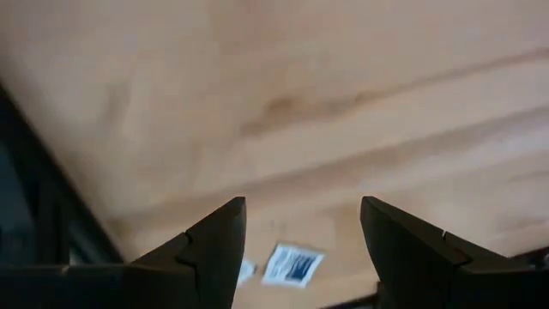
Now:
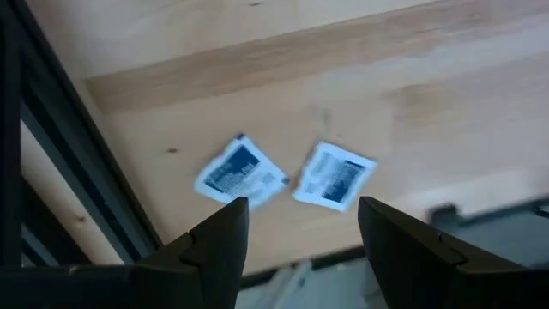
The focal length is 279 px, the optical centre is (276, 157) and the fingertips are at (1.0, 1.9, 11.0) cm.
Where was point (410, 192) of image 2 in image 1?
[355, 271]
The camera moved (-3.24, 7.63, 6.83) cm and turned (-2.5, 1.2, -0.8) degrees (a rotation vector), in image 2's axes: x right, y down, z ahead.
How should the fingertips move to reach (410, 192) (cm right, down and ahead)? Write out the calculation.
Match in image 1: (355, 271)
Lens distortion: small
Corrected for the turn = (355, 271) rotated by (2.5, -1.2, 0.8) degrees = (346, 257)
Disparity in y = 257 - 192 = 65 px
Pixels from centre = 257 - 157 = 100 px
Depth = (focal length * move down - pixels from centre * move ahead) / disparity = (279 * 7.63 - 100 * 6.83) / 65 = (2128.77 - 683) / 65 = 1445.77 / 65 = 22.2 cm
Right of the camera = (x - centre x) * depth / focal length = (410 - 276) * 22.2 / 279 = 10.7 cm
Down from the camera = (y - centre y) * depth / focal length = (192 - 157) * 22.2 / 279 = 2.8 cm
From the fingertips = (right, down, depth) - fingertips = (10.7, 2.8, 22.2) - (1.0, 1.9, 11.0) = (9.7, 0.9, 11.2) cm
If I closed now, would that point be between the fingertips? no
